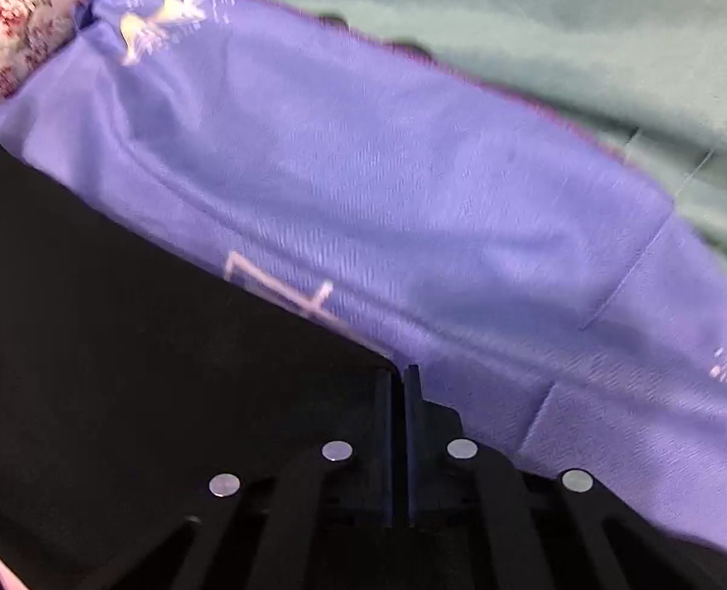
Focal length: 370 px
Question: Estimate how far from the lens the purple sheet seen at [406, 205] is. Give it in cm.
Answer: The depth is 12.8 centimetres.

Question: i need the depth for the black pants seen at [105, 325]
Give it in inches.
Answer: Its depth is about 5.4 inches.

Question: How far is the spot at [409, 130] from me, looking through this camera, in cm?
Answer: The camera is 14.1 centimetres from the spot at [409, 130].

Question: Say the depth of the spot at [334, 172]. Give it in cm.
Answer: About 13.5 centimetres from the camera.

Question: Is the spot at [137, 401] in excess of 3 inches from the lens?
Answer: yes

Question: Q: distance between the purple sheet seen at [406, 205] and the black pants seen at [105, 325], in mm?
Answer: About 140 millimetres, straight-line.

